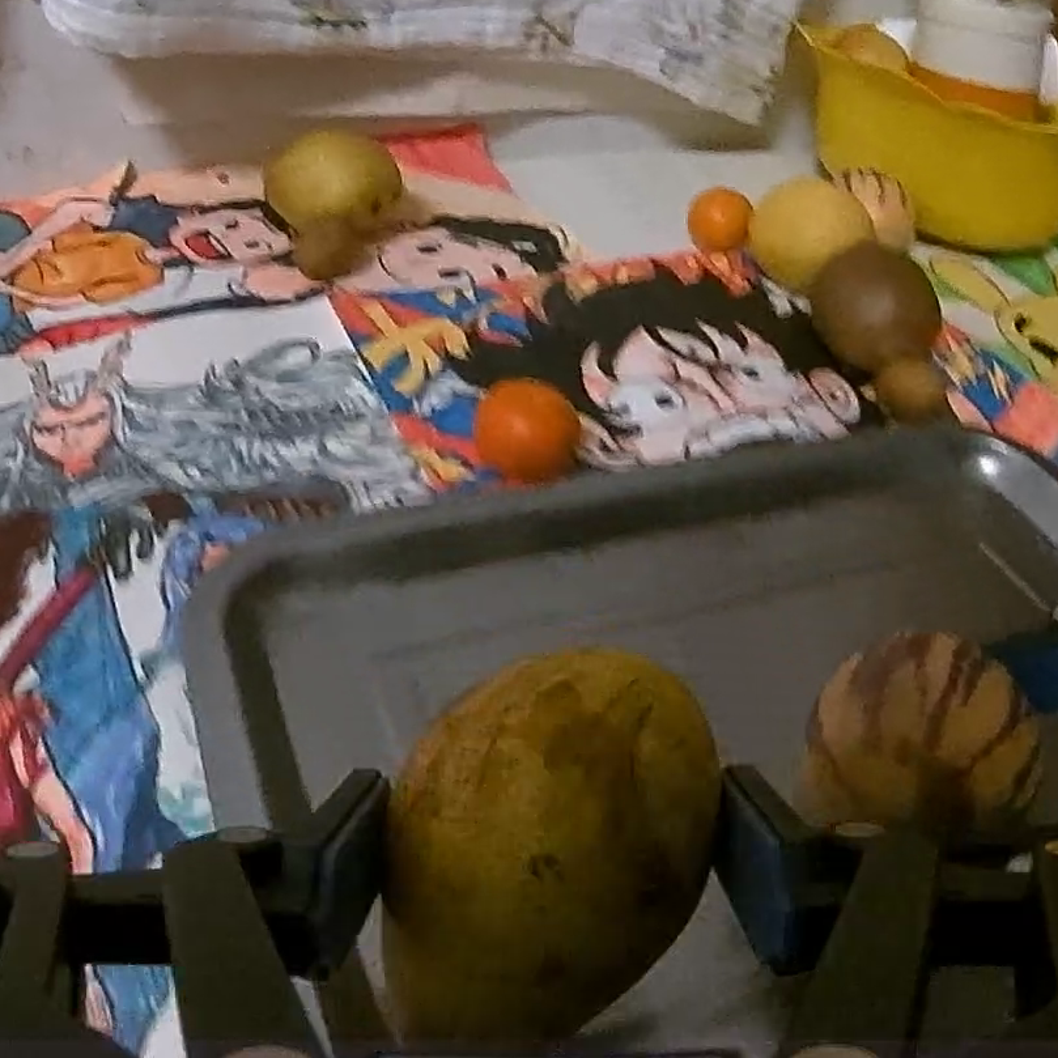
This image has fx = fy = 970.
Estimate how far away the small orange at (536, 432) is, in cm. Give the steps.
Physical size ≈ 3.5 cm
Endpoints: (474, 432), (581, 432)
Size in pixels = 581 − 474 = 107 px
Distance from the camera = focal length × physical size ÷ size in pixels = 970 × 3.5 ÷ 107 = 31.7 cm
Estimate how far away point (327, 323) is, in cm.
37.7
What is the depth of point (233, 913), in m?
0.087
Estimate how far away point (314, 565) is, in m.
0.262
